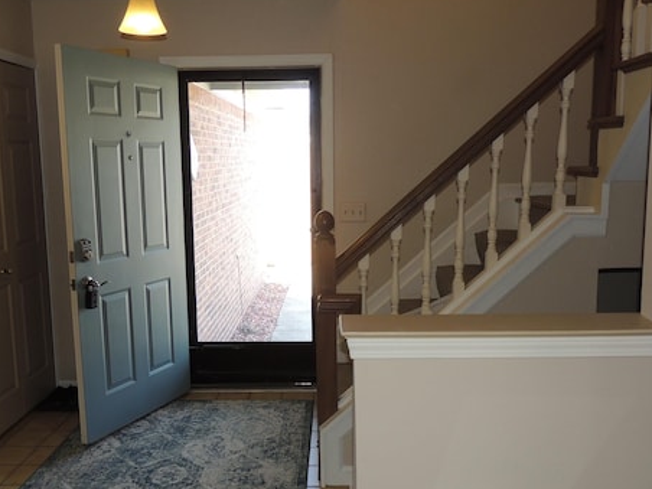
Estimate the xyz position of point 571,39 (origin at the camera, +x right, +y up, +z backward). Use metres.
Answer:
(1.41, 1.17, -3.61)

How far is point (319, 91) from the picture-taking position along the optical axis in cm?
373

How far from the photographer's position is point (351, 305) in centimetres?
248

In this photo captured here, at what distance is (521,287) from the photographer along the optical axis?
2706mm

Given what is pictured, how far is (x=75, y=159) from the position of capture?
297 centimetres

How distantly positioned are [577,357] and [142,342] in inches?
97.8

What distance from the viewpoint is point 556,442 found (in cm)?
168

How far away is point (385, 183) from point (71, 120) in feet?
5.83

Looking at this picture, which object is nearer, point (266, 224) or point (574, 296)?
point (574, 296)

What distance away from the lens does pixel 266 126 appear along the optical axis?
400 centimetres

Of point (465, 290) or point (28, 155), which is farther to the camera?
point (28, 155)

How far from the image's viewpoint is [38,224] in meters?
3.66

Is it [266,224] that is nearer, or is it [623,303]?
[623,303]

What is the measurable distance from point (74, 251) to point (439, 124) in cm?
215

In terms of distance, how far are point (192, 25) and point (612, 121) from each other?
235cm

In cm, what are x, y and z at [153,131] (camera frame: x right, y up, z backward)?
(-97, 63, -345)

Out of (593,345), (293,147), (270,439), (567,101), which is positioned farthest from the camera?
(293,147)

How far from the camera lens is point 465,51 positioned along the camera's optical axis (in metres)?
3.64

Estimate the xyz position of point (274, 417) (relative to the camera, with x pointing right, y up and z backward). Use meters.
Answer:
(-0.29, -0.99, -3.48)

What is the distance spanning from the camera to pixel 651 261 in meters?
1.69

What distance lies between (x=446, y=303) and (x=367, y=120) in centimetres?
131

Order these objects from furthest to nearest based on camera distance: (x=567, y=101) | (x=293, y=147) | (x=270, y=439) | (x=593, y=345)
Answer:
1. (x=293, y=147)
2. (x=270, y=439)
3. (x=567, y=101)
4. (x=593, y=345)

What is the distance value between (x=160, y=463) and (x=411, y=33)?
2.71m
